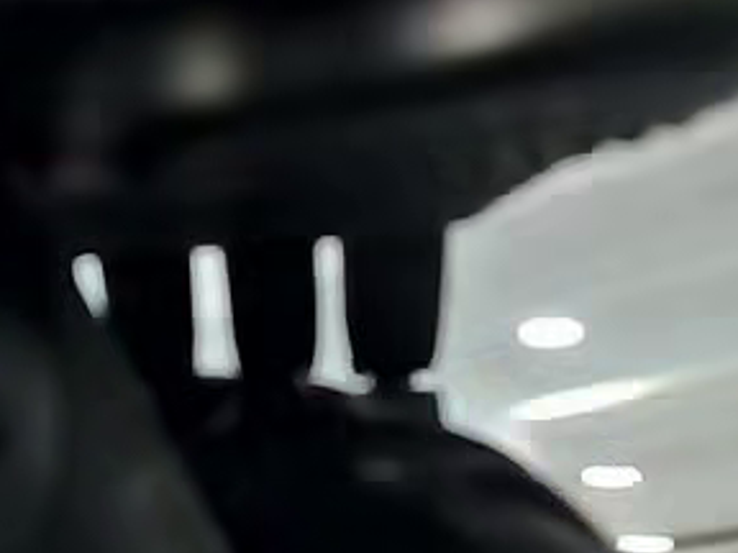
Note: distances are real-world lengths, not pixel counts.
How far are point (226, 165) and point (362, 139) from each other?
0.012 m

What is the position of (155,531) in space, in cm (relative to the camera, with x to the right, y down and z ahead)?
(-1.8, 2.1, 6.2)

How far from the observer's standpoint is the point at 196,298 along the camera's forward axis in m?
0.125

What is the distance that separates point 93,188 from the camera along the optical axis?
0.063 meters

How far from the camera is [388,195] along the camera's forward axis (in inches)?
3.00

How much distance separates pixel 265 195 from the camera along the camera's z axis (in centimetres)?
7.1

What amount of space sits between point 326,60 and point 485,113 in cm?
1.6

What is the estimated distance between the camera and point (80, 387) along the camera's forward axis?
0.059 meters

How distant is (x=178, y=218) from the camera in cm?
7.3

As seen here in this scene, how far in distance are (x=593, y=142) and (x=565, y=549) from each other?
2.06 inches

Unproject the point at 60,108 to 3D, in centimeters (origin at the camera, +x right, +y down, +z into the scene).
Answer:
(-2.3, -1.2, 5.5)

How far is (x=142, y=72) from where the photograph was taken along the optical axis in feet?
0.176

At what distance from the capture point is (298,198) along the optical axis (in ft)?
0.239

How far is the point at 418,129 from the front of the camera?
0.066 meters

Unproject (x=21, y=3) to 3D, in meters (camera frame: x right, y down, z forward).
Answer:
(-0.023, -0.018, 0.049)

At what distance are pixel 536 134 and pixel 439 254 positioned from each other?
0.169 feet

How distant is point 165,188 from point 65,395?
0.066 ft
